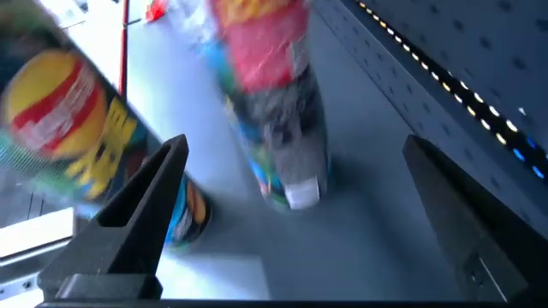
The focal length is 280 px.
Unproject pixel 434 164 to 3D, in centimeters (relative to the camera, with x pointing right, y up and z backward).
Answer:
(5.7, -0.4, -9.8)

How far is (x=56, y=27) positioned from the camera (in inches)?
4.65

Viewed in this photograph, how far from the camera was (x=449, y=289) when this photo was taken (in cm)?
19.0

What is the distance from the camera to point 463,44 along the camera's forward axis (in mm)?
188

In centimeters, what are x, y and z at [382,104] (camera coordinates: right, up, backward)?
(11.1, 5.0, -28.3)

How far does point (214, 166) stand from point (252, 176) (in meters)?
0.045

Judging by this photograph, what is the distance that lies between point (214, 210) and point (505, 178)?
0.225 metres

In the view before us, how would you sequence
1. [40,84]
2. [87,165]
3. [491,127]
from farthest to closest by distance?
[491,127] → [87,165] → [40,84]

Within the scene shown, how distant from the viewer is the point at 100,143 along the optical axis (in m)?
0.141

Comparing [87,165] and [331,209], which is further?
[331,209]

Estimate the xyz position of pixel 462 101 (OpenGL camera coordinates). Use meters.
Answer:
(0.142, 0.039, -0.206)

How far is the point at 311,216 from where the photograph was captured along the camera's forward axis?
23.5cm

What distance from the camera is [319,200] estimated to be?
0.791 feet

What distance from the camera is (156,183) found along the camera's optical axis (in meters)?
0.092

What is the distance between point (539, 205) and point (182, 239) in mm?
245

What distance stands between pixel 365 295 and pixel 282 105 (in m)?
0.152

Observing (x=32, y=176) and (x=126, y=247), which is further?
(x=32, y=176)

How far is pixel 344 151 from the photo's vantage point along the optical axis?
10.43 inches

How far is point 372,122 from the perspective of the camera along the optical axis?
274mm

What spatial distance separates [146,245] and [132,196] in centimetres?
1.6

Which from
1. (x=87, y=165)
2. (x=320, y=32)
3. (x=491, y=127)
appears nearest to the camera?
(x=87, y=165)

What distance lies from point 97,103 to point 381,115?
9.44 inches
